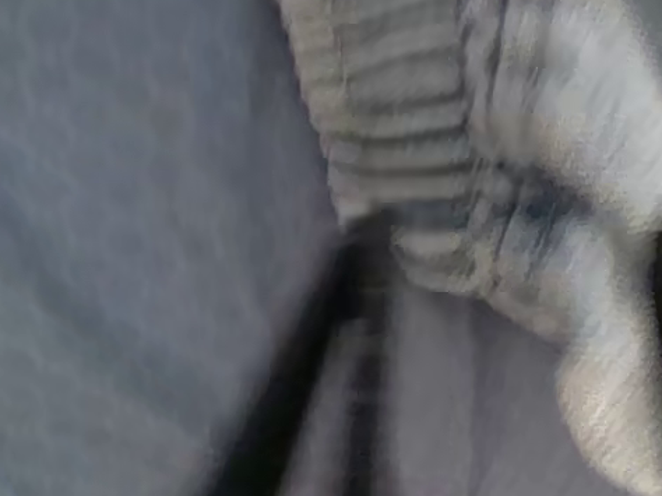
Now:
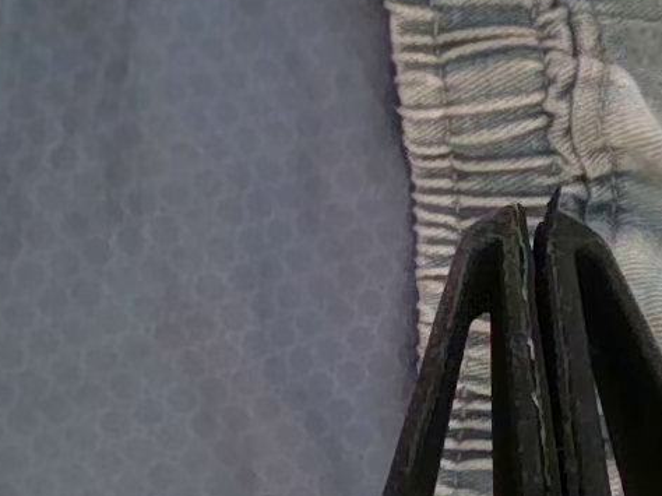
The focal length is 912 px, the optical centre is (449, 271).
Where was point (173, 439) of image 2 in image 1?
out of view
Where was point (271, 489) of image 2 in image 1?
out of view
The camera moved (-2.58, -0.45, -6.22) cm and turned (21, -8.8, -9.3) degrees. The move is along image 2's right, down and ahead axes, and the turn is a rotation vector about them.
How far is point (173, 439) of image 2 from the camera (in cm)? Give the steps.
Same point in image 1: out of view, so can't triangulate
Depth by eye ≈ 21.4 cm
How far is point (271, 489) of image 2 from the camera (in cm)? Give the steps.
Same point in image 1: out of view, so can't triangulate
Depth by eye ≈ 22.1 cm
